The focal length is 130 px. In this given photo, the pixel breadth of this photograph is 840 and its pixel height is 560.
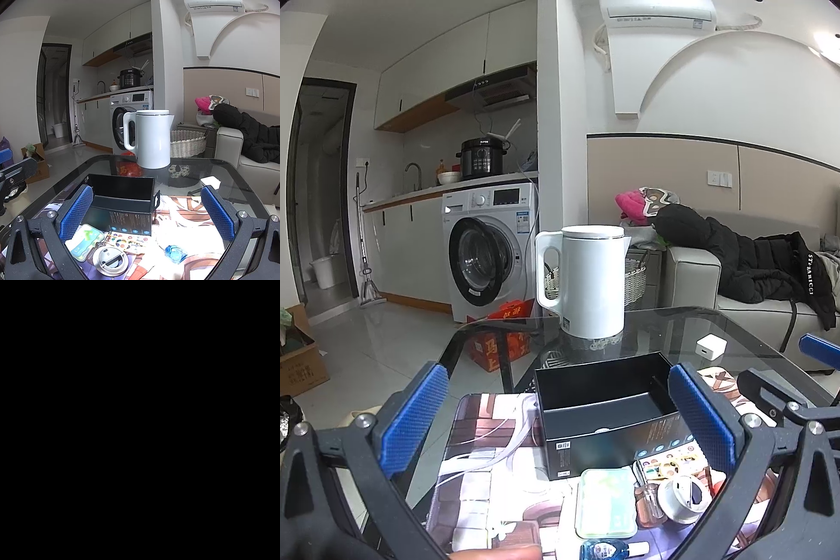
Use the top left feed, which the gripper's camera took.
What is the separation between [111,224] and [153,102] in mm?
1205

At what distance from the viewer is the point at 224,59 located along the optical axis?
3.793 feet

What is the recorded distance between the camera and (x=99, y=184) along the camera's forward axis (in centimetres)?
32.4

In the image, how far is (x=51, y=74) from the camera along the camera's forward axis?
10.173 ft

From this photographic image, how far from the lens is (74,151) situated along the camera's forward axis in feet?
7.01

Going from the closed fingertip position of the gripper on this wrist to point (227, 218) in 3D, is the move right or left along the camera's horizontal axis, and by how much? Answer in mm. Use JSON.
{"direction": "right", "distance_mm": 44}

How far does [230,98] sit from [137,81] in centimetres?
115.4

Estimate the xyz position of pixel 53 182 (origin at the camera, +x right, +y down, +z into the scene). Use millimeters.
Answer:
(-949, 435, 1160)

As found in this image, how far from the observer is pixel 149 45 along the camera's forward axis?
1.54m

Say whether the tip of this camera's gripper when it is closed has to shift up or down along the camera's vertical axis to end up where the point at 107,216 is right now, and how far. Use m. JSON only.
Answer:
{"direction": "down", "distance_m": 0.088}

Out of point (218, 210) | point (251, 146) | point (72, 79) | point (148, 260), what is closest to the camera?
point (218, 210)

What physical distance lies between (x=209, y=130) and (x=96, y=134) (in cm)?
174.1

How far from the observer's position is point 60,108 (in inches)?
133.04

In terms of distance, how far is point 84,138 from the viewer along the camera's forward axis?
2.45 metres

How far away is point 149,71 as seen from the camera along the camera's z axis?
1.78m

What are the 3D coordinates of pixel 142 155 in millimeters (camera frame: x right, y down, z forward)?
(11, 59, 519)

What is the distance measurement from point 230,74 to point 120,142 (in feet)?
5.19

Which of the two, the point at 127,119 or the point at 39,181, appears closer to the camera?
the point at 127,119

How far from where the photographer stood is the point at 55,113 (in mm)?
3543

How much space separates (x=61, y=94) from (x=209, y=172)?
4119 millimetres

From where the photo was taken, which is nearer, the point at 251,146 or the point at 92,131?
the point at 251,146

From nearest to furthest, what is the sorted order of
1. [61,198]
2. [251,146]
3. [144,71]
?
[61,198] → [251,146] → [144,71]

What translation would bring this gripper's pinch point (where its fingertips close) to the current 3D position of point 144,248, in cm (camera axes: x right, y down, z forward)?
(-0.3, 14.8, 5.2)

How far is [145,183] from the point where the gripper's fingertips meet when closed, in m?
0.18

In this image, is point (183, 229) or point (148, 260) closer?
point (148, 260)

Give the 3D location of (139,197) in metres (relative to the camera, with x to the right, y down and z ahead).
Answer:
(-0.002, 0.146, 0.314)

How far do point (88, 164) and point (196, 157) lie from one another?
2.679 ft
